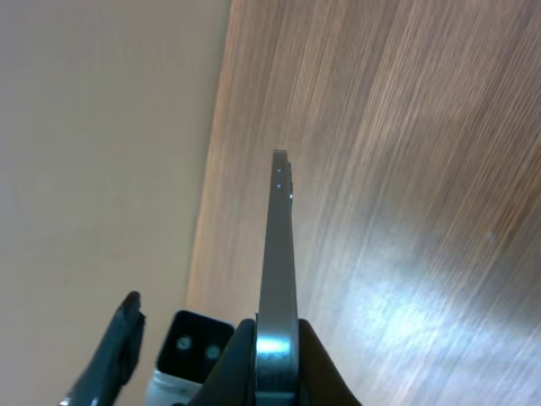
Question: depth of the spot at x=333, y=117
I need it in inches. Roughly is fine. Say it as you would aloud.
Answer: fifteen inches

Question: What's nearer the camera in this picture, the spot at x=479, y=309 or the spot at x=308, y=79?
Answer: the spot at x=479, y=309

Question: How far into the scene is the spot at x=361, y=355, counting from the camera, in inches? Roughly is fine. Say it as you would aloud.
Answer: fifteen inches

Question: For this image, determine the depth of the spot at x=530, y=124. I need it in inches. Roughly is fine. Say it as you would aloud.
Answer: ten inches

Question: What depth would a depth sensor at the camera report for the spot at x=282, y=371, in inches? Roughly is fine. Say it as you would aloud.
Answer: three inches

